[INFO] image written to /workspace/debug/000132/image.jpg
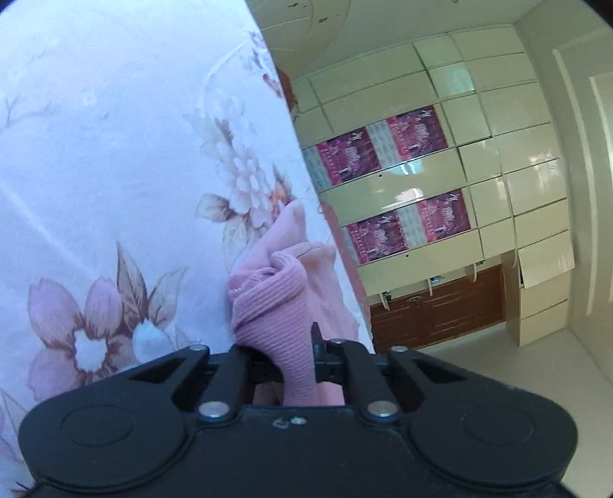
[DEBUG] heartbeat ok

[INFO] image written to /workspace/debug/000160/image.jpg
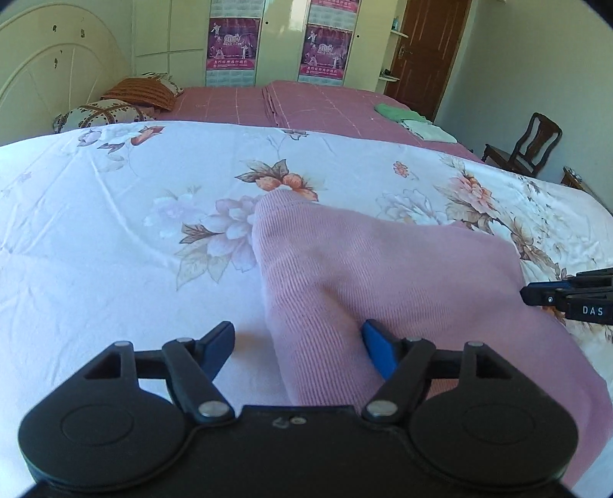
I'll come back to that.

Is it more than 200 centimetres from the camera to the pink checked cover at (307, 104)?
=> No.
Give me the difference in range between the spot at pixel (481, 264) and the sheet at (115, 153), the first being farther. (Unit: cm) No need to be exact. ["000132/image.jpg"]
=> 260 centimetres.
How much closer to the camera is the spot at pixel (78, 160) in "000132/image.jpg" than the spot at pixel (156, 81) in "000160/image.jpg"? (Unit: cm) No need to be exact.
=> 108 centimetres.
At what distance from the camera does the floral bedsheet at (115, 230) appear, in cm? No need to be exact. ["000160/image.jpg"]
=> 19 centimetres.
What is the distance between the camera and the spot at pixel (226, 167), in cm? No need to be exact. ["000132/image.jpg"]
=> 18 centimetres.
